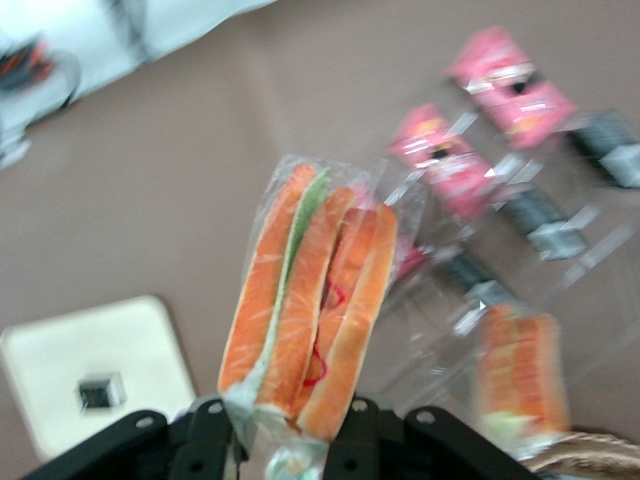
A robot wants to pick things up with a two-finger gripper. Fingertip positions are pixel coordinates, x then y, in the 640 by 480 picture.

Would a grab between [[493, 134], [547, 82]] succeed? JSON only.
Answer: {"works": true}

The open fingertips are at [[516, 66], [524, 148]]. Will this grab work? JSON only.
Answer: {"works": false, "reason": "finger_hits_object"}

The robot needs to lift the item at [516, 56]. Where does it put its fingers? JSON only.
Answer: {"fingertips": [[480, 116], [534, 67]]}

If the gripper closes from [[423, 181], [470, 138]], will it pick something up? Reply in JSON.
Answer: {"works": true}

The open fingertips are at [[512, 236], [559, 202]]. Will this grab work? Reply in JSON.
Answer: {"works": true}

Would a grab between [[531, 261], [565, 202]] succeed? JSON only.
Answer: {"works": true}

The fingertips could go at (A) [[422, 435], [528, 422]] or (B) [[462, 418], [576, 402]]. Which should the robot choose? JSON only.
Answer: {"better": "B", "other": "finger_hits_object"}

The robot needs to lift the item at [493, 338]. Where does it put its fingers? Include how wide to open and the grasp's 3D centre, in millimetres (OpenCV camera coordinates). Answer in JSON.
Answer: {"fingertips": [[458, 389], [574, 398]], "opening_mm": 83, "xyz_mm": [149, 120, 298]}

